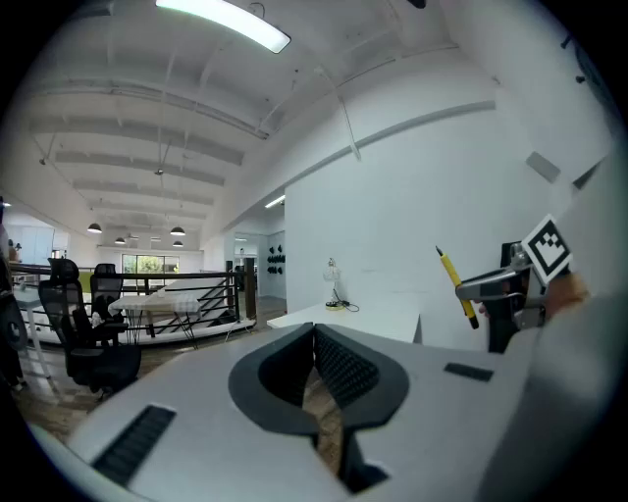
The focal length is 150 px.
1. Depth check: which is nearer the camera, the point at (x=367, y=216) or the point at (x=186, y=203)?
the point at (x=367, y=216)
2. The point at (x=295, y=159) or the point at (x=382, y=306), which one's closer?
the point at (x=382, y=306)
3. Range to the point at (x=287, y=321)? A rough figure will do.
37 inches
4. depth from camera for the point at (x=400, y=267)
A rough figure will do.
37 inches
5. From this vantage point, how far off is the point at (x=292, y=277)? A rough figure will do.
66 inches
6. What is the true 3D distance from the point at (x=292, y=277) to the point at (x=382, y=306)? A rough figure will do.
40 inches
